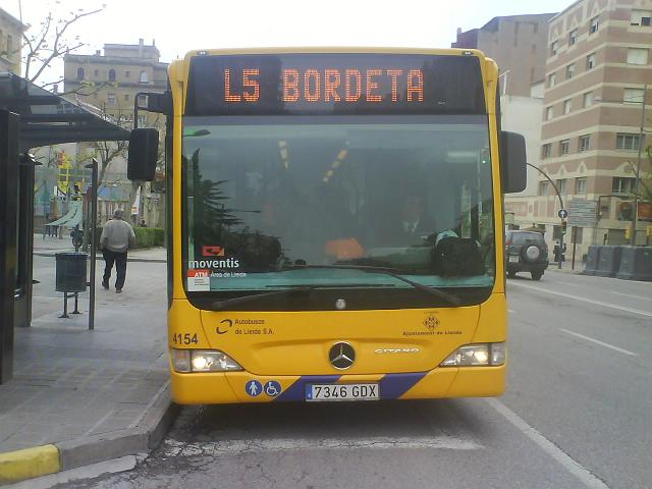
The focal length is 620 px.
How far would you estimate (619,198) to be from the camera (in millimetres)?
50219

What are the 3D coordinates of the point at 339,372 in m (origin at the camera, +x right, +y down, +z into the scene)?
(0.10, 0.95, 4.59)

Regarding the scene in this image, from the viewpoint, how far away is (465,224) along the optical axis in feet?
15.5

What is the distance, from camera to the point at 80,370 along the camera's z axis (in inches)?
249

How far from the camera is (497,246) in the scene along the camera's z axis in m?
4.74

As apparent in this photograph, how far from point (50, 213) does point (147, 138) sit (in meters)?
40.4

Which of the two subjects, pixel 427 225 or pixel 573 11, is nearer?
pixel 427 225

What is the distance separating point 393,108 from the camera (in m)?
4.76

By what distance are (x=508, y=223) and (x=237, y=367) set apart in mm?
59284

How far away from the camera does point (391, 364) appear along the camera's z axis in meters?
4.62

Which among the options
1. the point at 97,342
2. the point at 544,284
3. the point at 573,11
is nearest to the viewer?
the point at 97,342

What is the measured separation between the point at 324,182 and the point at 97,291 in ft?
32.6

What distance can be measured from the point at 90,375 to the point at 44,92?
109 inches

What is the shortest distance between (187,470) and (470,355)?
7.25 ft

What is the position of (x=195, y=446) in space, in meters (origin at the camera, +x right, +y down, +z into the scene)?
(-0.99, 1.53, 4.67)

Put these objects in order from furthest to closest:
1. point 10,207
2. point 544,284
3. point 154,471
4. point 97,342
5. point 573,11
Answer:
point 573,11 → point 544,284 → point 97,342 → point 10,207 → point 154,471

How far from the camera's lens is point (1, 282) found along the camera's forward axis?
5.27 m

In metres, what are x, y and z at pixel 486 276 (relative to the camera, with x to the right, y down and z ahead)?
(1.22, 0.24, 4.70)

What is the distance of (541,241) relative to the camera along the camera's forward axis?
23.4m

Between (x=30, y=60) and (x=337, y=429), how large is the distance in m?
11.7

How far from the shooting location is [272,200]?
15.1 feet

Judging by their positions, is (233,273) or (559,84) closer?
(233,273)

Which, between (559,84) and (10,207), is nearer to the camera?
(10,207)
